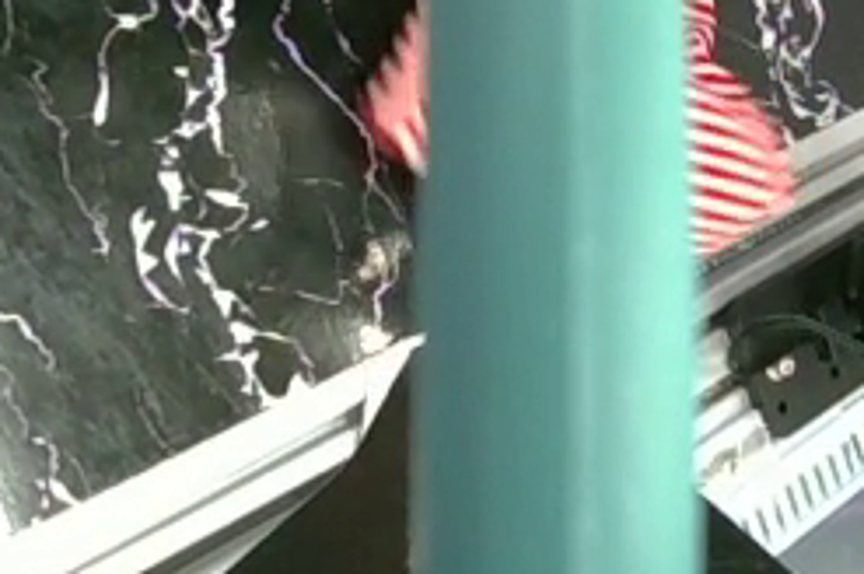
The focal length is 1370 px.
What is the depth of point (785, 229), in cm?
67.6
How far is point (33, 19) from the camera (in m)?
0.460
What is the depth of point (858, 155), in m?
0.710
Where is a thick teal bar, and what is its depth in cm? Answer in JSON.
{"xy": [561, 558], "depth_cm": 5.6}
